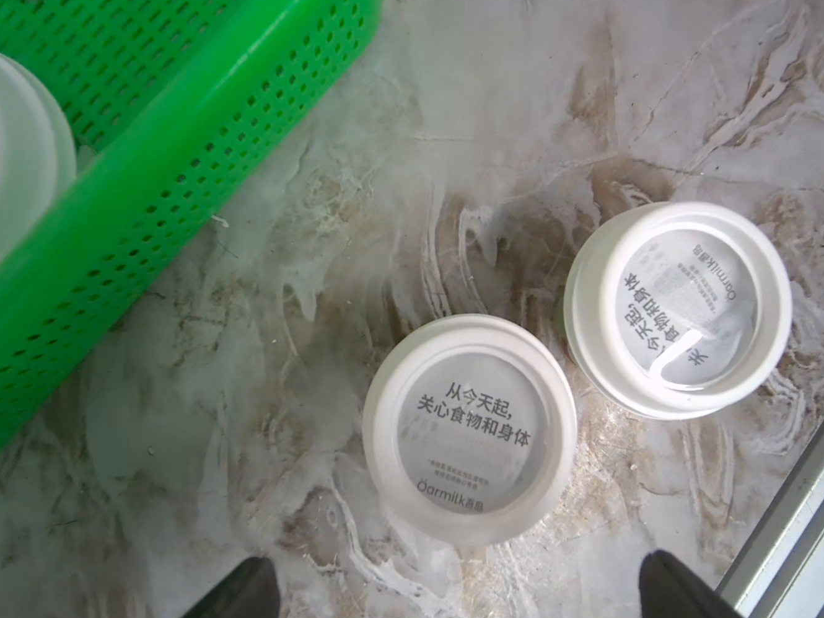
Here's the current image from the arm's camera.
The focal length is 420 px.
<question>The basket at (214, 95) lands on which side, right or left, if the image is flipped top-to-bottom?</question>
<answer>Left.</answer>
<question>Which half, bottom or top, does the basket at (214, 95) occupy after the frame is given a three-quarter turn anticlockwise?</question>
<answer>Top.</answer>
